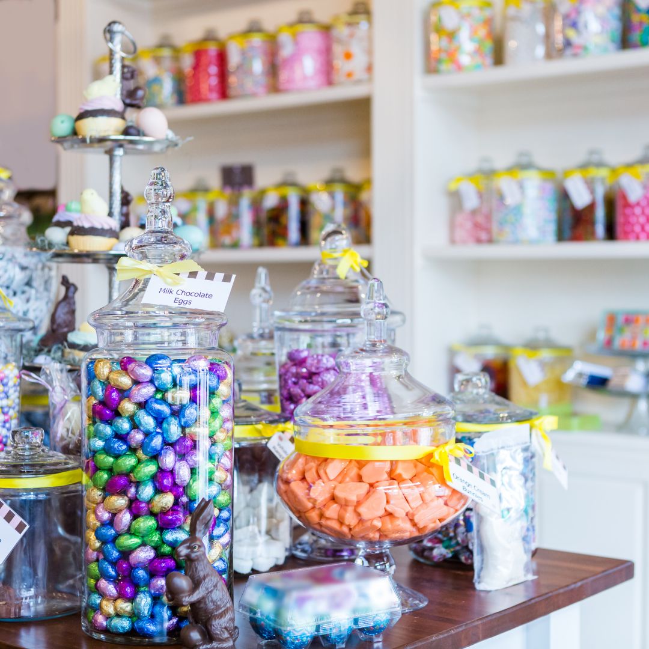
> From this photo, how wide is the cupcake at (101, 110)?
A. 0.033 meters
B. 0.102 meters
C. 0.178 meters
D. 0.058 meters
D. 0.058 meters
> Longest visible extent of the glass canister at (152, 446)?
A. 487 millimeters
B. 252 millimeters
A. 487 millimeters
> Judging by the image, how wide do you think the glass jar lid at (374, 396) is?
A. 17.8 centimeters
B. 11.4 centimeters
A. 17.8 centimeters
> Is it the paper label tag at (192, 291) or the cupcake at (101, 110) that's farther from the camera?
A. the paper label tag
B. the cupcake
B. the cupcake
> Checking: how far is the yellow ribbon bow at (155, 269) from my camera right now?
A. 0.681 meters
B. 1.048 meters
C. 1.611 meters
C. 1.611 meters
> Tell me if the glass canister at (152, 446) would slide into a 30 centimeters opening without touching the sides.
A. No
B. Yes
B. Yes
